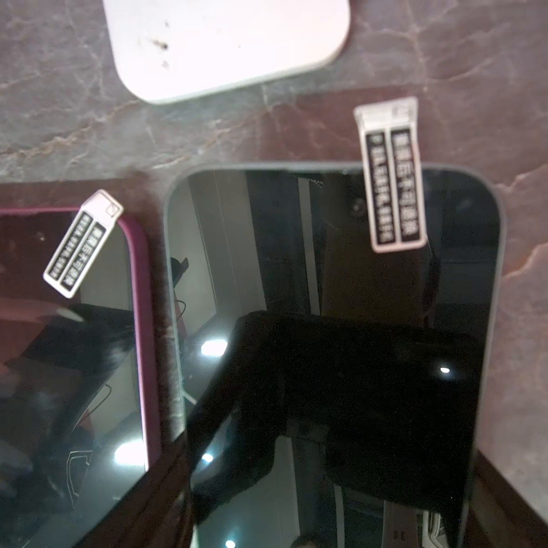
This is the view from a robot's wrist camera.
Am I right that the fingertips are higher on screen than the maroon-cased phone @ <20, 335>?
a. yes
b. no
b
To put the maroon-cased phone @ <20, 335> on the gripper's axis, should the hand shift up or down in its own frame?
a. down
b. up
b
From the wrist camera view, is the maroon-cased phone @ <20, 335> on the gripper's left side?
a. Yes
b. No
a
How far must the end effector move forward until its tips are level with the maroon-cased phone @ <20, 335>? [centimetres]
1.2 centimetres
